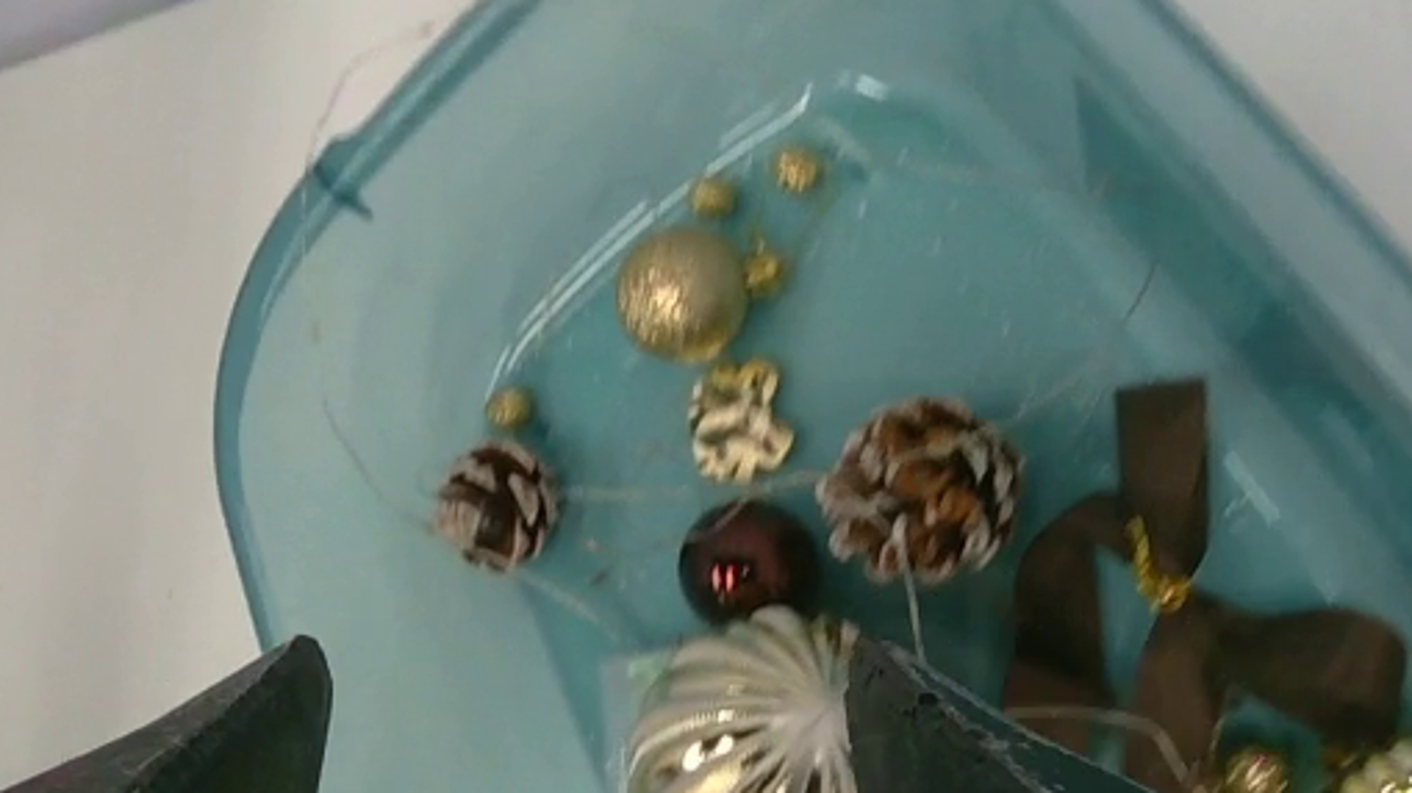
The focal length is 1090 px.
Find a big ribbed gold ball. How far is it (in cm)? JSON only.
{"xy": [681, 292], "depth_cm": 29.5}
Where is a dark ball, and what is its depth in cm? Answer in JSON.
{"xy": [747, 555], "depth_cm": 27.5}
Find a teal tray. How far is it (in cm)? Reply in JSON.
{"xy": [1069, 217], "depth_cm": 26.6}
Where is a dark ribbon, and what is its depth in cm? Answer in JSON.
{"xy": [1327, 666], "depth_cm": 21.5}
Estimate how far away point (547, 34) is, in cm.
28.6
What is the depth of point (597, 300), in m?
0.348
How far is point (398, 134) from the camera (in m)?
0.299
